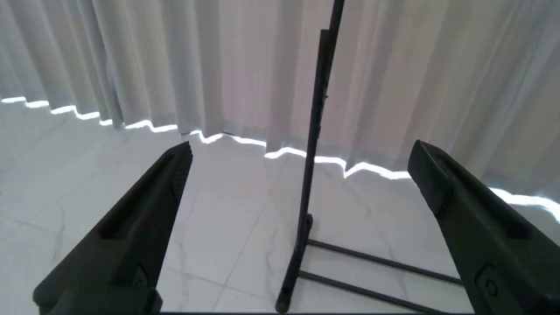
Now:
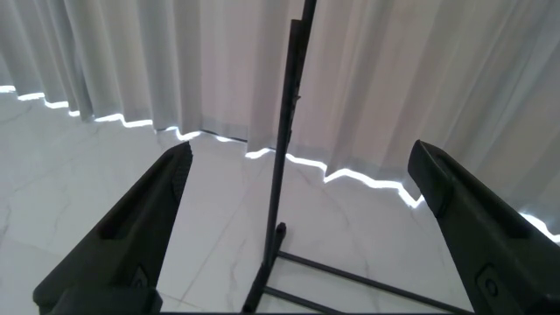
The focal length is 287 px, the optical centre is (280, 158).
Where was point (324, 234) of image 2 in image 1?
[348, 223]
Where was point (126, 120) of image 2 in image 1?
[154, 125]
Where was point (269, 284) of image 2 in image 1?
[302, 269]
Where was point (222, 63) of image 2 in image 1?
[243, 68]
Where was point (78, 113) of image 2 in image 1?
[110, 121]
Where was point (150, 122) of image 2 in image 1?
[175, 126]
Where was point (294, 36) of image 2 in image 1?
[324, 44]
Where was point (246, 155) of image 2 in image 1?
[265, 155]
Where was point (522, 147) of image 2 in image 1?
[534, 133]
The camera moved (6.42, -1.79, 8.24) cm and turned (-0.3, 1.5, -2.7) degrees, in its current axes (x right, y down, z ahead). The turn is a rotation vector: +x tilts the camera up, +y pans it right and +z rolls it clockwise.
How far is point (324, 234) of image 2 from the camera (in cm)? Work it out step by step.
Match in image 1: (348, 223)
Lens distortion: small
Without the rotation = (348, 223) rotated by (0.3, -1.5, 2.7) degrees = (337, 224)
Shift in x = 337 - 324 = 13 px
Pixels from centre = 337 - 280 = 57 px
Depth = (focal length * move right - pixels from centre * move ahead) / shift = (287 * 6.42 - 57 * 8.24) / 13 = (1842.54 - 469.68) / 13 = 1372.86 / 13 = 105.6 cm
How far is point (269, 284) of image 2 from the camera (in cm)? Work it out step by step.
Match in image 1: (302, 269)
Lens distortion: small
Without the rotation = (302, 269) rotated by (0.3, -1.5, 2.7) degrees = (289, 268)
Shift in x = 289 - 269 = 20 px
Pixels from centre = 289 - 280 = 9 px
Depth = (focal length * move right - pixels from centre * move ahead) / shift = (287 * 6.42 - 9 * 8.24) / 20 = (1842.54 - 74.16) / 20 = 1768.38 / 20 = 88.4 cm
